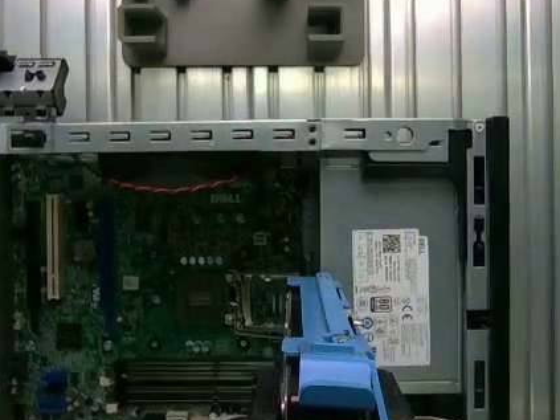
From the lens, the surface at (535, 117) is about 43.9 cm away.
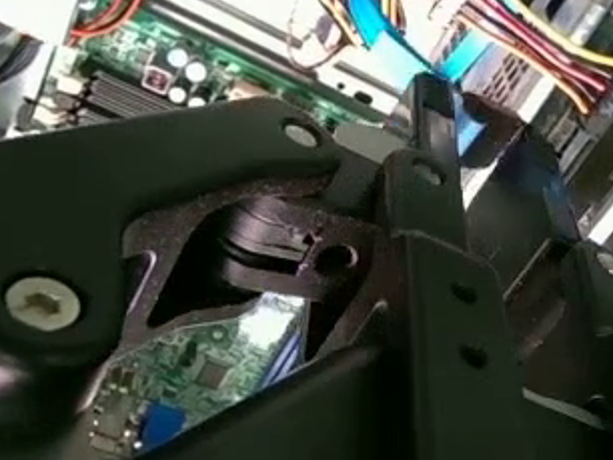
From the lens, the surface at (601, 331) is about 10.2 cm away.
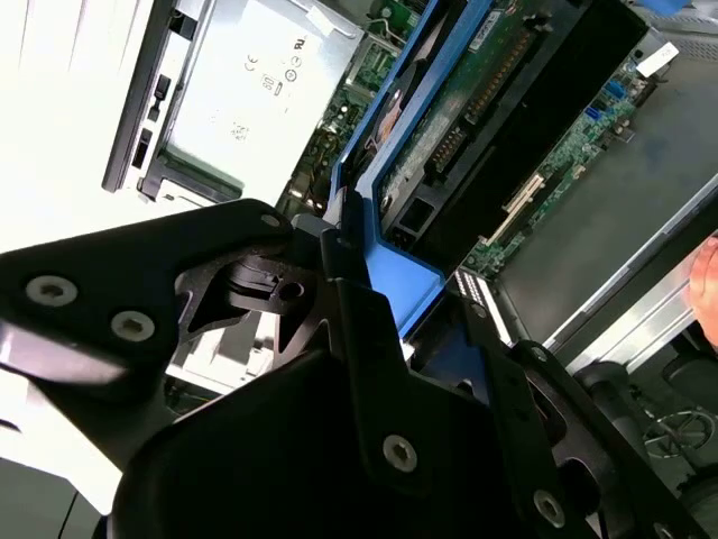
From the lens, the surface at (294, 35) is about 24.2 cm away.
